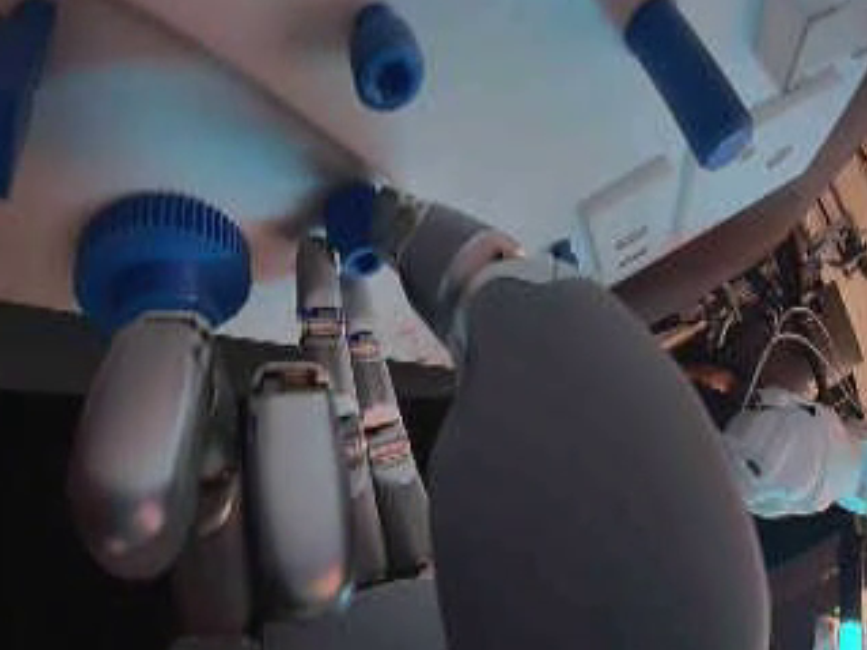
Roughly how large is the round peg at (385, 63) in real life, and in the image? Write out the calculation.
Real size ≈ 1.8 cm
Opposite edges: (385, 4), (385, 110)
Size in the image = 110 - 4 = 106 px
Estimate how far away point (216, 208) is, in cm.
9.6
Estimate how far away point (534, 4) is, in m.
0.068
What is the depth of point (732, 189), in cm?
20.2
